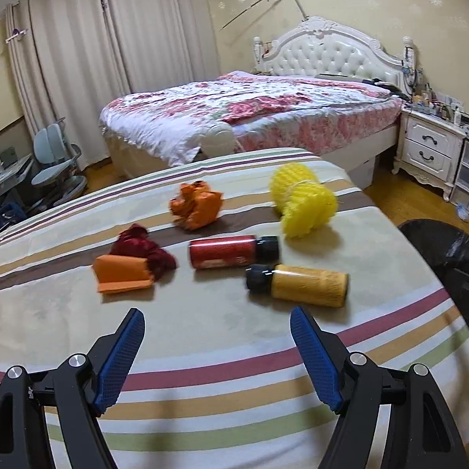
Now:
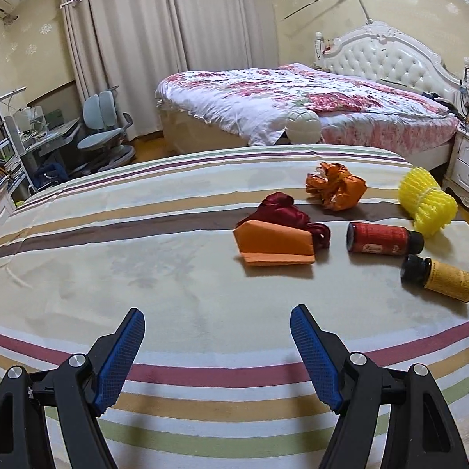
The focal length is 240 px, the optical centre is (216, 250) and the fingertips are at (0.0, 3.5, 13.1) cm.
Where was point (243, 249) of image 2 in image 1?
[99, 280]
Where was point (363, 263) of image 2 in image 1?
[207, 279]
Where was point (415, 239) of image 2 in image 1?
[268, 245]
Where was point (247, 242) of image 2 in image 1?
[100, 274]
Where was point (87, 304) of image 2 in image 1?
[10, 334]
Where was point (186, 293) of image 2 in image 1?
[63, 320]
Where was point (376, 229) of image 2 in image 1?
[214, 244]
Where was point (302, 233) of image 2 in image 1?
[139, 261]
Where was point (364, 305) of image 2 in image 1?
[195, 322]
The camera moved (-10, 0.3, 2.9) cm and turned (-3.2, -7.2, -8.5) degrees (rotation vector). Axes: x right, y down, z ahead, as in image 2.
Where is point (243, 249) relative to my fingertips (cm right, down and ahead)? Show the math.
Match in image 1: (99, 280)
Lens distortion: too large to triangulate
Depth ≈ 17.8 cm
Right of the camera = (x - centre x) * depth / focal length = (243 - 216) * 17.8 / 240 = 2.0 cm
Down from the camera = (y - centre y) * depth / focal length = (249 - 250) * 17.8 / 240 = -0.1 cm
Offset = (right, down, depth) - fingertips = (2.0, -0.1, 17.8) - (0.0, 3.5, 13.1) = (2.0, -3.6, 4.7) cm
Between the fingers? no
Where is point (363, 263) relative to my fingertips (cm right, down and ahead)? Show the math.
Match in image 1: (207, 279)
Lens distortion: too large to triangulate
Depth ≈ 16.1 cm
Right of the camera ≈ 11.4 cm
Down from the camera ≈ 1.0 cm
Offset = (right, down, depth) - fingertips = (11.4, 1.0, 16.1) - (0.0, 3.5, 13.1) = (11.4, -2.5, 3.0) cm
Between the fingers? no
